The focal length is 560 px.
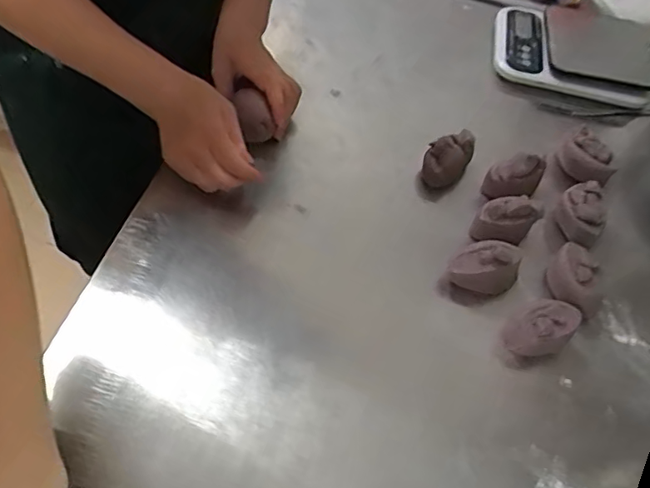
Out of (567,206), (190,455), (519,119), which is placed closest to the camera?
(190,455)

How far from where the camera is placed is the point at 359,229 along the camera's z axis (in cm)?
71.6

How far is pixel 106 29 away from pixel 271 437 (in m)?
0.388

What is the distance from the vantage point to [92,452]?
1.417ft

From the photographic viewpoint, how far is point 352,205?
2.313 ft

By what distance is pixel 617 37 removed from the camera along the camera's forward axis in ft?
2.701

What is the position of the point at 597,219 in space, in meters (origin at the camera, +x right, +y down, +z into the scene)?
(0.276, -0.025, 0.576)

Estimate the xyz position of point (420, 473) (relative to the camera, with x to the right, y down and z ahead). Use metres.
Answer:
(0.077, 0.186, 0.456)

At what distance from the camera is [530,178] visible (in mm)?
607

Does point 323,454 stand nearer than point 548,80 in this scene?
Yes

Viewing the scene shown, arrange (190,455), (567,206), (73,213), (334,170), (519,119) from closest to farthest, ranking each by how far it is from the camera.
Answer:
1. (190,455)
2. (567,206)
3. (334,170)
4. (519,119)
5. (73,213)

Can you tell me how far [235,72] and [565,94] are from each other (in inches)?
16.39

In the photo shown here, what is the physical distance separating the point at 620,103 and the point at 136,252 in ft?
2.012

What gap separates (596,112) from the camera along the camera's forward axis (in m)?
0.729

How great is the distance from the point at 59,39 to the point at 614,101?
0.641m

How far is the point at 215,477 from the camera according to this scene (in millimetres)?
437

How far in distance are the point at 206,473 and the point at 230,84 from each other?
405mm

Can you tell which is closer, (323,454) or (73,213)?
(323,454)

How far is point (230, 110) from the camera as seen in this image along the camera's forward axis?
542 millimetres

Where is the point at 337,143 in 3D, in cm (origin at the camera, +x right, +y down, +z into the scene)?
(1.5, -12.1, 67.9)

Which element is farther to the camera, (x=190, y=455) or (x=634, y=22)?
(x=634, y=22)

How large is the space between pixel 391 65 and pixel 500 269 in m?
0.312

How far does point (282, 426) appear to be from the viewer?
46.1 centimetres
